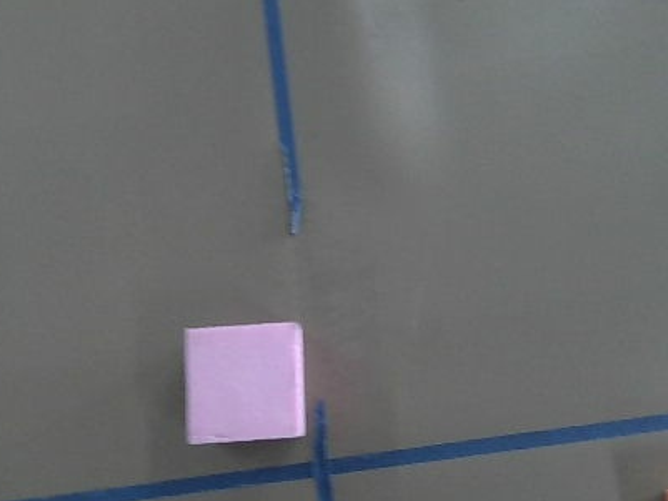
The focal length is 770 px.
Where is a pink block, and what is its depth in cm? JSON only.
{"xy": [242, 368], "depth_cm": 39.3}
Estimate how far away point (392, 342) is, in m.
0.45
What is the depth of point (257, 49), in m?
0.46
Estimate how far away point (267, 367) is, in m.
0.39
